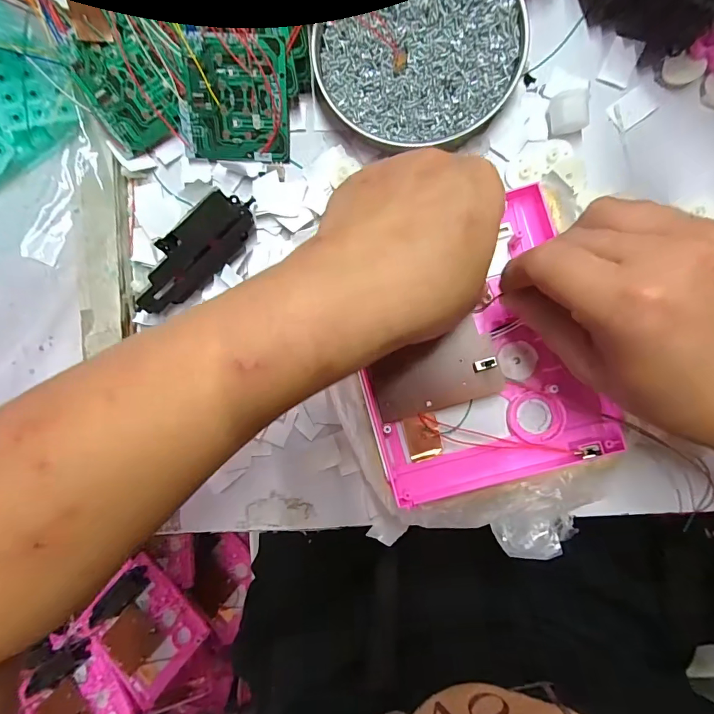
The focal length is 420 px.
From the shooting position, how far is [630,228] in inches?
6.80

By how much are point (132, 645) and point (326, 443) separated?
0.579m

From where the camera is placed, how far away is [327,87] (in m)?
0.279

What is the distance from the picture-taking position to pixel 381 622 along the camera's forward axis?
300 millimetres

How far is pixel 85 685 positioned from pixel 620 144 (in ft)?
3.066

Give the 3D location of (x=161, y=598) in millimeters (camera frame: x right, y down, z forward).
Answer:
(-299, 369, 636)

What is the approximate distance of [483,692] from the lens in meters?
0.202

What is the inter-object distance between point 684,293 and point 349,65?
0.255 meters

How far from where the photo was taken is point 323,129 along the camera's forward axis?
29.8cm

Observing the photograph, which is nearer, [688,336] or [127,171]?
[688,336]

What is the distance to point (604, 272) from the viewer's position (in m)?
0.158

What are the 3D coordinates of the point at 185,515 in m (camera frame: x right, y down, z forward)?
(-0.125, 0.115, 0.301)

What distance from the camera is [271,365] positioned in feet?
0.430

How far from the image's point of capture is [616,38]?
11.03 inches

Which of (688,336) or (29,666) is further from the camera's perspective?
(29,666)

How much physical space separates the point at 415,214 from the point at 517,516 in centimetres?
18.7

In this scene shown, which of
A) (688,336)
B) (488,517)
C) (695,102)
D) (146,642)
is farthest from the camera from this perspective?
(146,642)

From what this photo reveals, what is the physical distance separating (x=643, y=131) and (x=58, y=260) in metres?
0.416

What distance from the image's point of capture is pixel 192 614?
0.623 m

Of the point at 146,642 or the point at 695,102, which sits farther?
the point at 146,642

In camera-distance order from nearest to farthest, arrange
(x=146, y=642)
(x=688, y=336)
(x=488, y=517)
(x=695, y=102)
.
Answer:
(x=688, y=336), (x=488, y=517), (x=695, y=102), (x=146, y=642)

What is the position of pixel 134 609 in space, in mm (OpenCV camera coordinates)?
(-338, 383, 630)

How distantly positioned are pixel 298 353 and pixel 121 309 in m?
0.223
